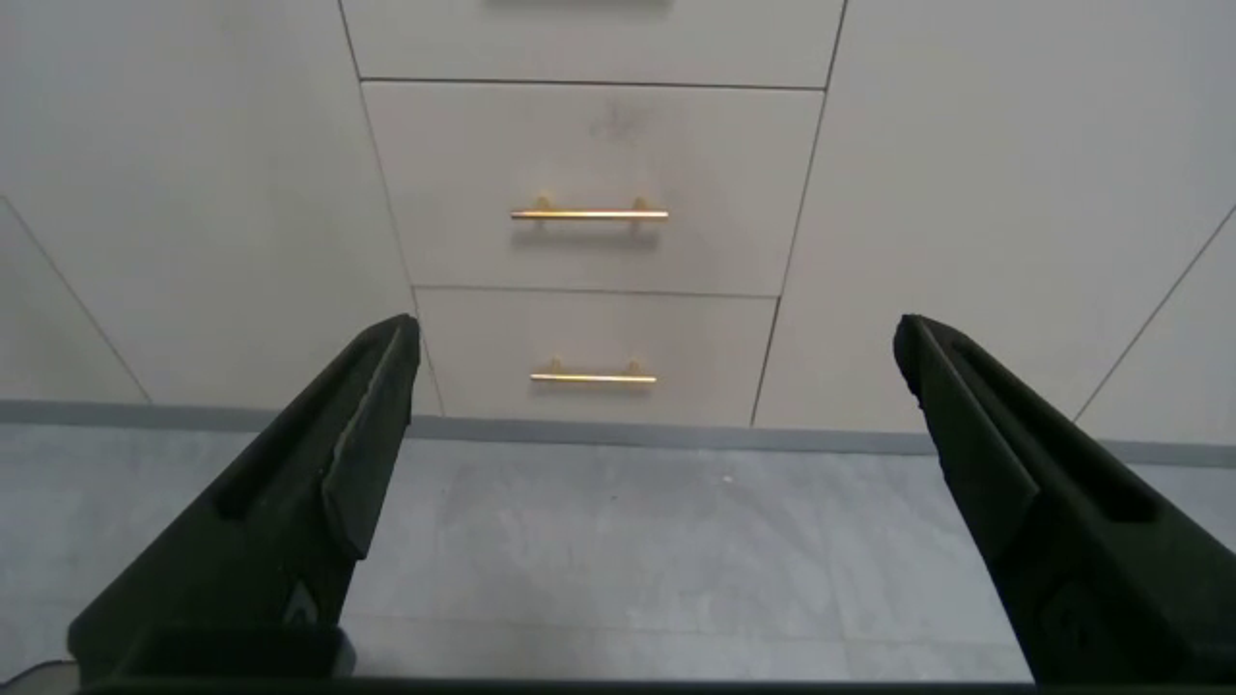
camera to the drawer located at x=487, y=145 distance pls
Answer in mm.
581 millimeters.
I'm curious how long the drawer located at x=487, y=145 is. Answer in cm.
39.6 centimeters.
